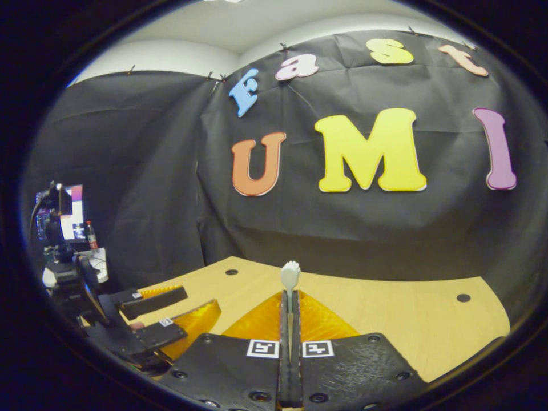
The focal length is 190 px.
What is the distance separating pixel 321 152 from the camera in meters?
0.594

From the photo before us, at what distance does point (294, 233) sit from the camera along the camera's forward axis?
655 mm

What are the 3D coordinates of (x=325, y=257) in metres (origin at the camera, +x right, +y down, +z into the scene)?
(0.178, 0.207, 0.597)

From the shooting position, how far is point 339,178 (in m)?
0.556

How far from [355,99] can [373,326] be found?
31.42 inches

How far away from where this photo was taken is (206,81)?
3.321 ft

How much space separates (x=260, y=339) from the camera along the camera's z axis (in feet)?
0.242

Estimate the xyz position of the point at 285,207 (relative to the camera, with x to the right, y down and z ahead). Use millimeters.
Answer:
(43, 8, 678)

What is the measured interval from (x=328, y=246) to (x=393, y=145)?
43.2 cm

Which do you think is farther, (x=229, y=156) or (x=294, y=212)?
(x=229, y=156)

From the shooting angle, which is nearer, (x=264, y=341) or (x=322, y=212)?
(x=264, y=341)

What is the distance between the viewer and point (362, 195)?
513mm

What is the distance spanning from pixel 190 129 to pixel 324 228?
106.9 centimetres

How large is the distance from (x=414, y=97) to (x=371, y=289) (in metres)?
0.747

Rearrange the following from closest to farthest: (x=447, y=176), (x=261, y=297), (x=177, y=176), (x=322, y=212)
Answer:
(x=447, y=176) → (x=261, y=297) → (x=322, y=212) → (x=177, y=176)

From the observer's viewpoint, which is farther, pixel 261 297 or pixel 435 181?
pixel 261 297

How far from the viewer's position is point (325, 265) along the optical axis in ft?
1.977

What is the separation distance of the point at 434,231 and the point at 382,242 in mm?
176

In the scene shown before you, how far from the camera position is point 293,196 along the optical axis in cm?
66.1

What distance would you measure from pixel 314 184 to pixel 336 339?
0.582 meters

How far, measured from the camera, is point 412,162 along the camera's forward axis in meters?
0.406

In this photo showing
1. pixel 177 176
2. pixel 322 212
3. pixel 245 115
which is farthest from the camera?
pixel 177 176

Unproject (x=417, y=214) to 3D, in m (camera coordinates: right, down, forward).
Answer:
(0.408, 0.028, 0.406)
